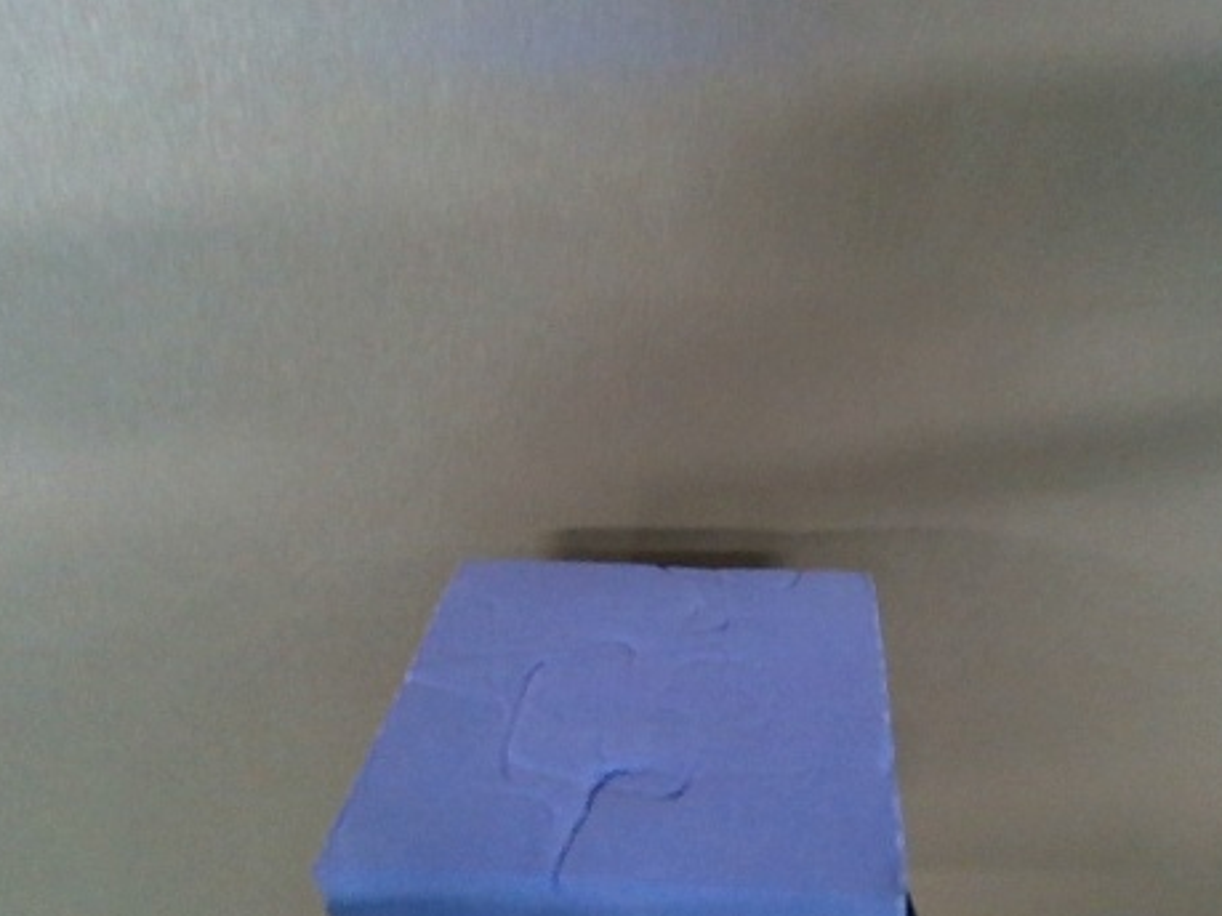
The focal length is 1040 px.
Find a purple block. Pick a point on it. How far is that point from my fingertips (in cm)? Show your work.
Where the fingertips would meet: at (649, 910), depth ≈ 16.4 cm
Purple block: at (613, 869), depth ≈ 10.5 cm
Ahead = object depth - fingertip depth = 10.5 - 16.4 = -5.9 cm
Right of the fingertips ≈ 0.0 cm
Down from the fingertips ≈ -2.7 cm
Total distance = √(ahead² + right² + down²) = √((-5.9)² + 0.0² + (-2.7)²) = 6.5 cm
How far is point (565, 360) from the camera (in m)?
0.156
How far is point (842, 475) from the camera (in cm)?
16.4
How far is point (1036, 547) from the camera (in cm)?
17.0
